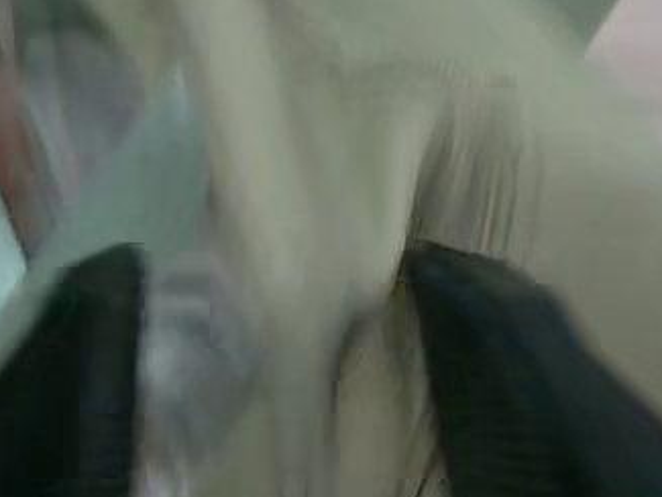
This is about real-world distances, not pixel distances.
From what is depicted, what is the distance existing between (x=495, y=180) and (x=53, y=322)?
6.0 cm

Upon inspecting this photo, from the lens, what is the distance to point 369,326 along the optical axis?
9.6cm

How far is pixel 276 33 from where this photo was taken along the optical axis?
11.2 centimetres

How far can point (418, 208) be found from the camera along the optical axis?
104 mm

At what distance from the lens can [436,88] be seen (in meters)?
0.109

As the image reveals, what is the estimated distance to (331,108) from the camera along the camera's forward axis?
10.6 centimetres

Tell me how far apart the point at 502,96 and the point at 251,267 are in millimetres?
43

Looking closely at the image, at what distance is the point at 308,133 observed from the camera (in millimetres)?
102

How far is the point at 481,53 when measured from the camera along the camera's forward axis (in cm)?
11.8

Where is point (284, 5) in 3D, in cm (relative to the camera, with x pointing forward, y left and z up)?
(12.2, 0.7, 3.7)

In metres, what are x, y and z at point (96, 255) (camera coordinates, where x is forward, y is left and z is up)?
(0.088, 0.026, -0.001)

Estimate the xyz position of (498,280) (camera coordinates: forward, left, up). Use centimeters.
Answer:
(8.9, -1.7, -0.3)

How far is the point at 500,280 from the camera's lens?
8.9 cm

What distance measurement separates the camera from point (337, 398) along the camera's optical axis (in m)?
0.097

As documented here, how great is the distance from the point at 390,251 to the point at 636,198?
1.61 inches

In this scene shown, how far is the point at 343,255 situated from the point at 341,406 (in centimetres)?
1.8
